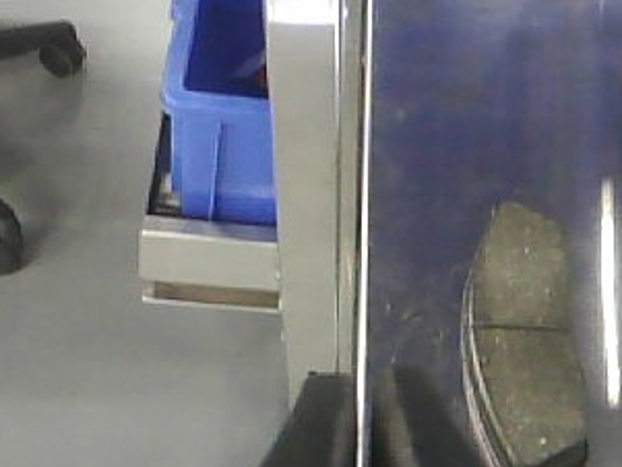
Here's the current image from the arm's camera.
Q1. What's the z-distance of the point at (620, 184) from the camera?
(a) 374 millimeters
(b) 667 millimeters
A1. a

Q2. For this image, determine the depth of the point at (389, 364).
(a) 174 millimeters
(b) 325 millimeters
(c) 1139 millimeters
(d) 608 millimeters
A2. b

Q3. Find which of the point at (193, 403) and the point at (234, 13) lies farther from the camera.
(a) the point at (234, 13)
(b) the point at (193, 403)
A3. b

Q4. how far is it the point at (620, 184) to the point at (616, 408)
(a) 169 millimeters
(b) 96 millimeters
(c) 297 millimeters
A4. b

Q5. What distance separates the point at (567, 1) from the point at (234, 13)?
(a) 351 millimeters
(b) 662 millimeters
A5. b

Q6. what is distance of the point at (616, 408) to the camera
(a) 205 millimeters
(b) 481 millimeters
(c) 314 millimeters
(d) 134 millimeters
A6. c

Q7. For this image, determine the depth of the point at (32, 286).
(a) 1980 millimeters
(b) 1334 millimeters
(c) 899 millimeters
A7. b

